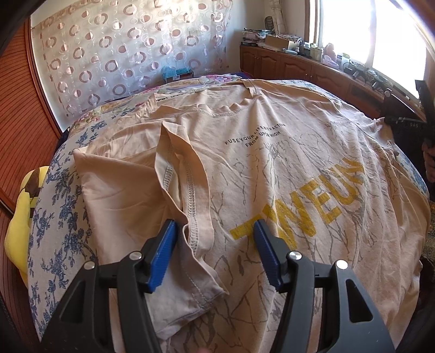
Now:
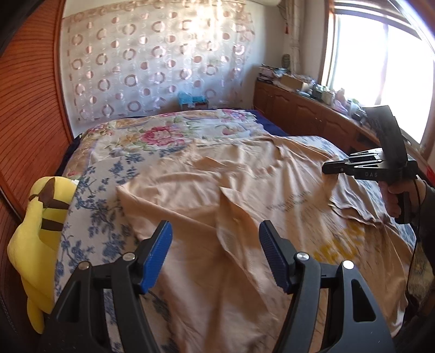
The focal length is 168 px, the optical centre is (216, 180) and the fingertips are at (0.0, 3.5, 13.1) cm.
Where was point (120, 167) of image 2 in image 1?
[85, 136]
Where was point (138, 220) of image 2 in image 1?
[85, 176]
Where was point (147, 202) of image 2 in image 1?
[94, 156]
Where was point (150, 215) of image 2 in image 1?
[96, 167]
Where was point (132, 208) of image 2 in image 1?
[81, 166]
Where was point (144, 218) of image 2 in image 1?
[90, 172]
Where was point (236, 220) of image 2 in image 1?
[178, 156]
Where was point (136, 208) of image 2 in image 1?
[84, 164]
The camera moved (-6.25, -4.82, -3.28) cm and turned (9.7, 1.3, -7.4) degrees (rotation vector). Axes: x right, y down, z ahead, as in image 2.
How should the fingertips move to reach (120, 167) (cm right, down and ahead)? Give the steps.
Same point in image 1: (85, 136)
Lens distortion: too large to triangulate
Depth by eye ~ 27.7 cm
Right of the camera ~ -18.1 cm
Down from the camera ~ -2.5 cm
From the fingertips = (right, down, depth) - fingertips = (-18.1, -2.5, 27.7) - (0.0, 3.5, 13.1) = (-18.1, -6.0, 14.6) cm
Between the fingers? no
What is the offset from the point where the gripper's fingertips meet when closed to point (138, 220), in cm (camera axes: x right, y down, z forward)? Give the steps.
Same point in image 1: (85, 176)
Lens distortion: too large to triangulate
Depth by eye ~ 18.2 cm
Right of the camera ~ -9.4 cm
Down from the camera ~ 4.8 cm
From the fingertips = (right, down, depth) - fingertips = (-9.4, 4.8, 18.2) - (0.0, 3.5, 13.1) = (-9.4, 1.3, 5.1) cm
Between the fingers? no
